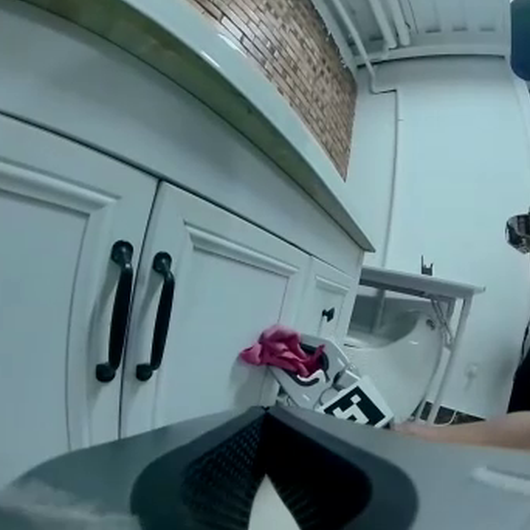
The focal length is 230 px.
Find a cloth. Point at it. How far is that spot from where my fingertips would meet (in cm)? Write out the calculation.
Where the fingertips would meet: at (274, 393), depth ≈ 11.0 cm
Cloth: at (279, 347), depth ≈ 31.8 cm
Forward = object depth − fingertip depth = 31.8 − 11.0 = 20.8 cm
Right of the fingertips ≈ 2.2 cm
Down from the fingertips ≈ 3.2 cm
Distance = √(forward² + right² + down²) = √(20.8² + 2.2² + 3.2²) = 21.2 cm
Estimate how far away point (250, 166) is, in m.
0.264
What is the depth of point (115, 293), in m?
0.178
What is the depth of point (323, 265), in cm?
46.7
